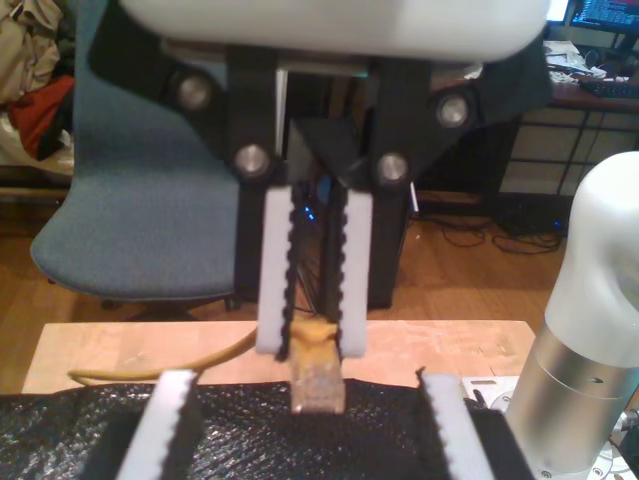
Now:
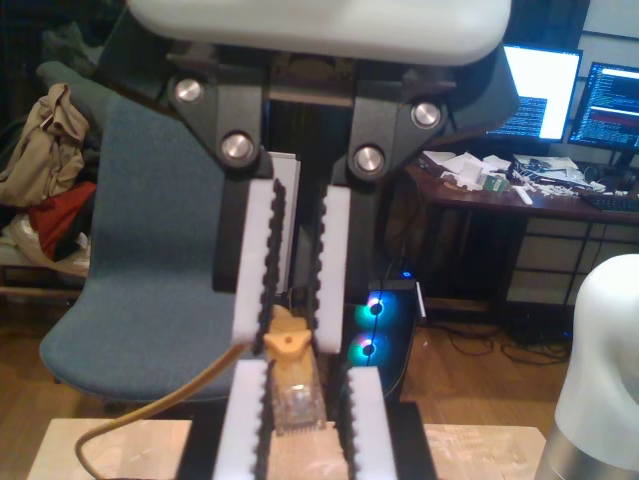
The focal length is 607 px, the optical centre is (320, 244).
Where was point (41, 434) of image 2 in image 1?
[41, 331]
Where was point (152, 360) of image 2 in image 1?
[145, 260]
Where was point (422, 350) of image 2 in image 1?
[414, 243]
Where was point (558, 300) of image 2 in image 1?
[551, 190]
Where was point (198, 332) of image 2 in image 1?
[189, 231]
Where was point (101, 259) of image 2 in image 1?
[85, 158]
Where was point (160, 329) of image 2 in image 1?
[151, 229]
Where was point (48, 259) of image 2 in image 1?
[32, 158]
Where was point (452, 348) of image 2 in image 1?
[444, 240]
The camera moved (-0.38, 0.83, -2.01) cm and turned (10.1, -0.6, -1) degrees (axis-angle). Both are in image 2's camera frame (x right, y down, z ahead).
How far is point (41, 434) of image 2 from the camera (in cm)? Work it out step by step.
Match in image 1: (41, 331)
Lens distortion: small
Without the rotation = (41, 331) rotated by (-10.1, 0.6, 1) degrees = (35, 438)
Parallax in x = 35 - 41 = -6 px, too small to triangulate
Estimated depth ≈ 160.7 cm
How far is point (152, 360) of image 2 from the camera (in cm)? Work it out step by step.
Match in image 1: (145, 260)
Lens distortion: small
Without the rotation = (145, 260) rotated by (-10.1, 0.6, 1) degrees = (147, 365)
Parallax in x = 147 - 152 = -5 px, too small to triangulate
Estimated depth ≈ 123.1 cm
